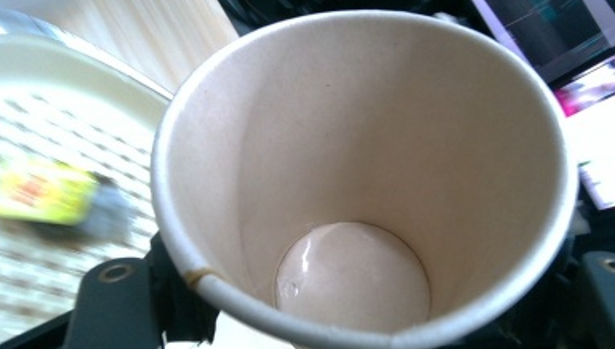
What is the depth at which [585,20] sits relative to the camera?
147.7cm

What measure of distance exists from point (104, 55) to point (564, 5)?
6.320 feet

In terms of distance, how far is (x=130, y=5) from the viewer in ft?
1.269

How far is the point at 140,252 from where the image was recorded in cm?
17.5

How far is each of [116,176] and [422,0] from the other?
1.607 m

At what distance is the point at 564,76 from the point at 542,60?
0.123 m

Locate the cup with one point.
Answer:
(364, 178)

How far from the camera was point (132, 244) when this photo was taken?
0.565 ft

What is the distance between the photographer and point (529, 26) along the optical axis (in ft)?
5.125

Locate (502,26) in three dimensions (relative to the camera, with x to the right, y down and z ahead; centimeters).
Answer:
(92.0, -70.1, 160.7)

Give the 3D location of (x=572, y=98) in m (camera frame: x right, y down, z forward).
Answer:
(1.229, -0.353, 1.571)

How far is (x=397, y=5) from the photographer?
1562 millimetres

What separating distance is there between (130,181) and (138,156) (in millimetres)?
17

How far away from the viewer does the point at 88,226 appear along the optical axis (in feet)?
0.515

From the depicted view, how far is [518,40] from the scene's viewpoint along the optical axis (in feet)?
5.244

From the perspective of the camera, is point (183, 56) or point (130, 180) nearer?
point (130, 180)

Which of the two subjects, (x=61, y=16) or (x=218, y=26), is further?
(x=218, y=26)

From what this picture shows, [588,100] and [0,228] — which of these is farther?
[588,100]
